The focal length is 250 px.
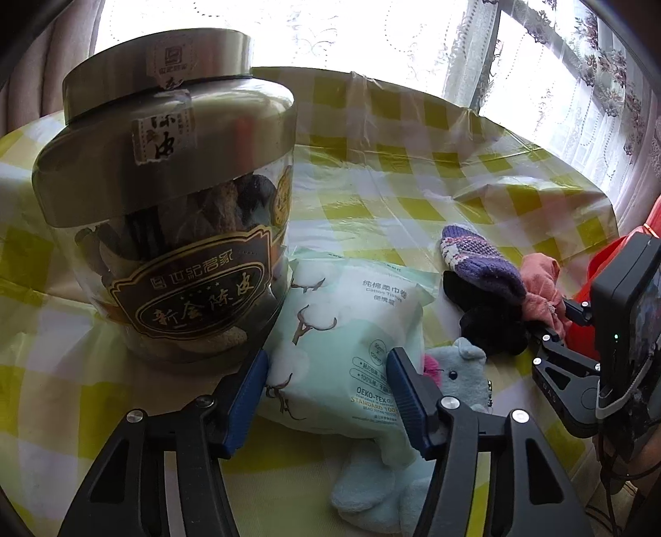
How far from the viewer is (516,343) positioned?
0.526 ft

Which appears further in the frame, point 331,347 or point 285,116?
point 331,347

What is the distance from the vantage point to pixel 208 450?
2.16 inches

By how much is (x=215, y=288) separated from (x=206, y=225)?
29mm

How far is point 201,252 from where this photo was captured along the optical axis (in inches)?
3.23

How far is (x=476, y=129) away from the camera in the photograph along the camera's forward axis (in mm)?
394

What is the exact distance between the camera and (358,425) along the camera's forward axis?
0.096 meters

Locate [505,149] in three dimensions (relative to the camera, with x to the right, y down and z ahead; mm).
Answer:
(376, -282, 377)

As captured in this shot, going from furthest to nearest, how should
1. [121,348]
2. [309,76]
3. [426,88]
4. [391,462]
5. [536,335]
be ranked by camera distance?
[426,88], [309,76], [536,335], [121,348], [391,462]

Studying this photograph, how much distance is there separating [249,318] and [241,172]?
0.074 metres

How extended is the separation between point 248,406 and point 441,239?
0.267 metres

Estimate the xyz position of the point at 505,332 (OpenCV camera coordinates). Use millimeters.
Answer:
(142, 38, 163)

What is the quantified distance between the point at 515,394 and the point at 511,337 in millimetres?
47

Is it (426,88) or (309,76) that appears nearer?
(309,76)

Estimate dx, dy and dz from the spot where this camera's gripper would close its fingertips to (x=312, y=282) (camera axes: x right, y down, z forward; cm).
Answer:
(-0.7, -3.6, 1.1)

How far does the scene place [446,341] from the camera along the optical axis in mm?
177

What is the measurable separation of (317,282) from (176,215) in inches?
3.42

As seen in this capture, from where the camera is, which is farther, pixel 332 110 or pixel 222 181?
pixel 332 110

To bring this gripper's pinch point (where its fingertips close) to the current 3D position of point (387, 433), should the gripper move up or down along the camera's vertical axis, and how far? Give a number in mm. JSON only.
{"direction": "down", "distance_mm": 31}

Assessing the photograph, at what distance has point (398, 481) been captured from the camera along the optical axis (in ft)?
0.306

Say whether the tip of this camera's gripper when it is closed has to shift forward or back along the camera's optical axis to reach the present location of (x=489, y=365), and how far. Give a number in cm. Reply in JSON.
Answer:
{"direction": "forward", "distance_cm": 3.4}

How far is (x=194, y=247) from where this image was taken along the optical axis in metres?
0.079

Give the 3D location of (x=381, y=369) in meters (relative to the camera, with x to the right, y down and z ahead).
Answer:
(0.025, 0.038, 0.109)

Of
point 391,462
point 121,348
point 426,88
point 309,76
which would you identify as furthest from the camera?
point 426,88

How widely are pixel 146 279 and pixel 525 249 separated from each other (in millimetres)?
448

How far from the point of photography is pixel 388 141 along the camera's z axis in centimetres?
36.8

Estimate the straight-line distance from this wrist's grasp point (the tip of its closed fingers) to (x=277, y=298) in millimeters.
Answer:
40
